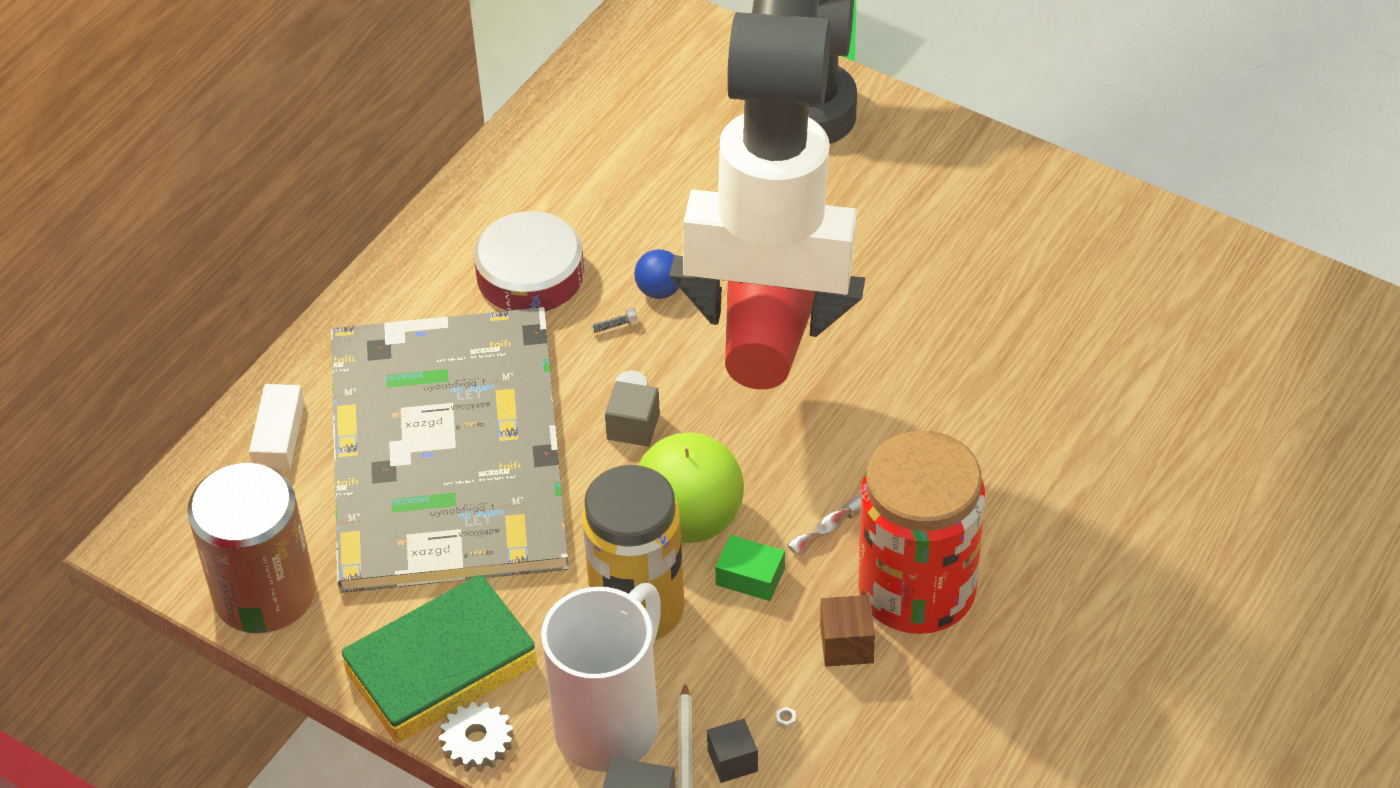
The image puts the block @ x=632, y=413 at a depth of 1.96 metres.
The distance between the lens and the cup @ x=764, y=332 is 1.90 metres.
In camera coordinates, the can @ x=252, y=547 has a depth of 1.80 metres.
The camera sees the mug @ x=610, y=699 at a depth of 1.74 metres.
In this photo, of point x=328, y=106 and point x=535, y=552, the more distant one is point x=328, y=106.
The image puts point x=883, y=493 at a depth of 1.78 metres.
